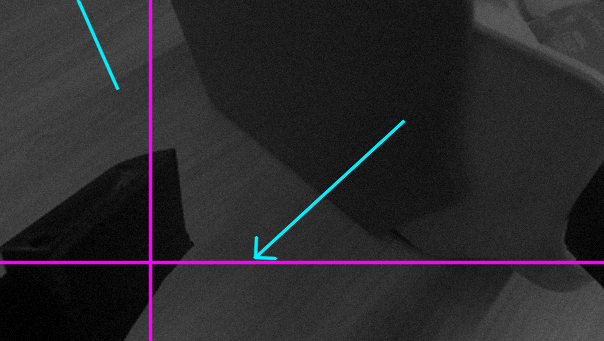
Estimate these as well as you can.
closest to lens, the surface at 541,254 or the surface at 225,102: the surface at 541,254
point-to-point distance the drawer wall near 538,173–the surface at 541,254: 0.029 m
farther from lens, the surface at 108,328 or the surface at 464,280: the surface at 464,280
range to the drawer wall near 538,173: 0.079 m
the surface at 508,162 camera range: 0.083 m
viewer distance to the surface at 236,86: 0.183 m
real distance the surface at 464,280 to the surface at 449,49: 0.115 m
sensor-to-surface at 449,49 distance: 0.080 m
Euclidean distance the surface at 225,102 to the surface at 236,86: 0.029 m
